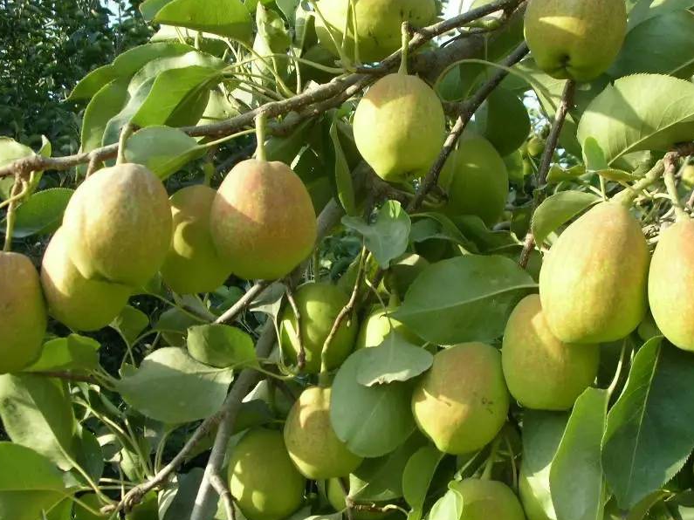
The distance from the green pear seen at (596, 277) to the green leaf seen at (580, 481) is 10.3 centimeters.
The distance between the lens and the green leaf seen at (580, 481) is 66.7 centimeters.
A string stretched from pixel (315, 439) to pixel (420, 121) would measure 20.8 centimeters.
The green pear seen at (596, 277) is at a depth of 66.0 centimeters.
